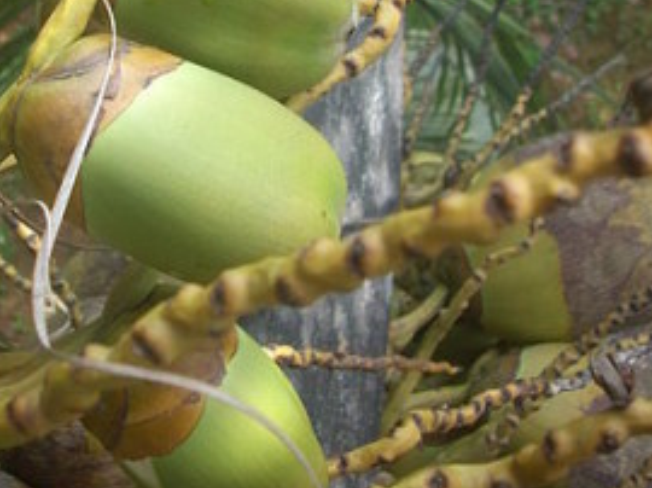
the spot at pixel (614, 218) to the young coconut at (177, 160) dist - 28.1 cm
depth reading for the young coconut at (177, 160) - 57.2 cm
distance between the spot at pixel (498, 332) and the spot at pixel (129, 150) - 26.5 cm
the spot at pixel (351, 122) distance from viewpoint - 81.5 cm
the spot at pixel (498, 332) range from camera - 79.5 cm
the spot at pixel (614, 218) vs the spot at pixel (129, 150) nearer camera - The spot at pixel (129, 150)
